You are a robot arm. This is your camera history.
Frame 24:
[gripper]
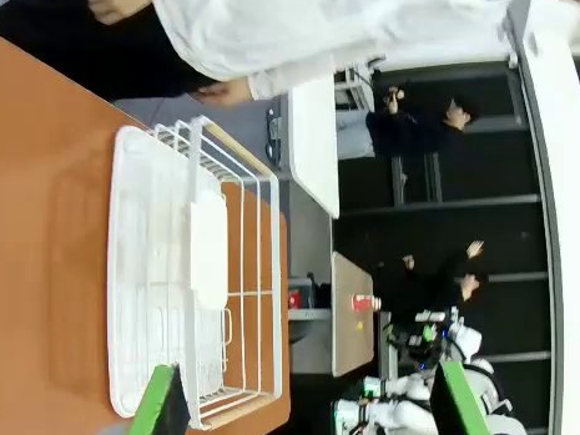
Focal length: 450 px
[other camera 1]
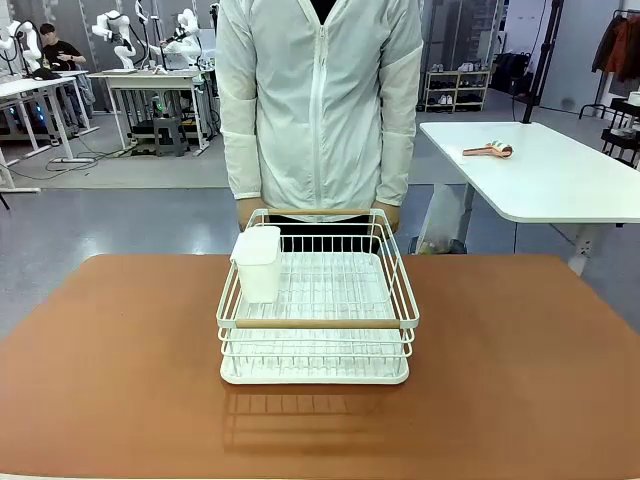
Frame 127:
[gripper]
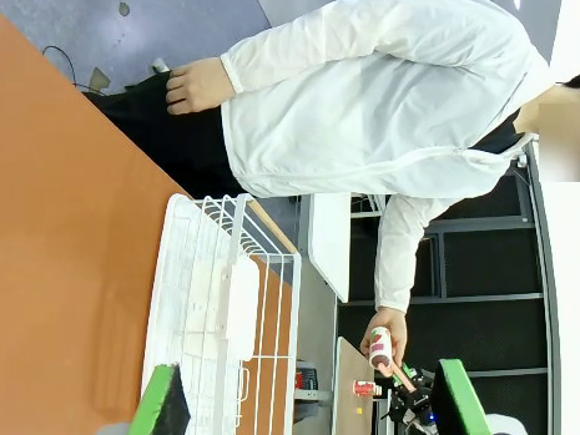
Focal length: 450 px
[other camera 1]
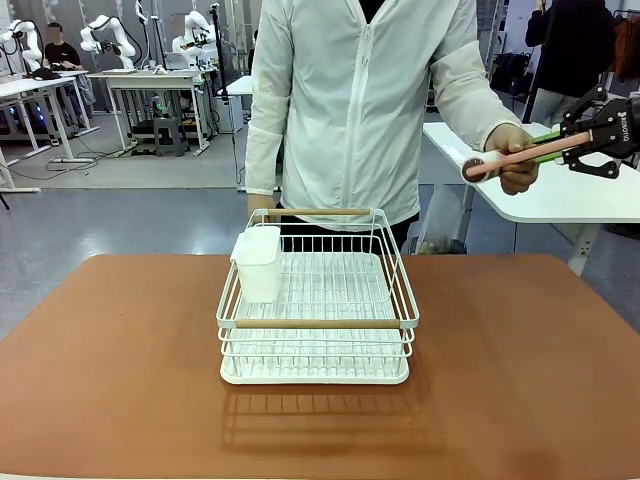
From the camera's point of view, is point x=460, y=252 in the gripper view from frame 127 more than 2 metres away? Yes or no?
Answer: Yes
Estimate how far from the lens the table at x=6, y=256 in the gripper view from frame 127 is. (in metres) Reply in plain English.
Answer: It's about 0.42 metres away.
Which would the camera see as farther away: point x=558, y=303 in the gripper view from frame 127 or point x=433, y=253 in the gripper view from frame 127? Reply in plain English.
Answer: Probably point x=433, y=253 in the gripper view from frame 127.
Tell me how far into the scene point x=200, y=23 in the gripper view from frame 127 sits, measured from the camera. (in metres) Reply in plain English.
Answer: I'd say 2.39 metres.
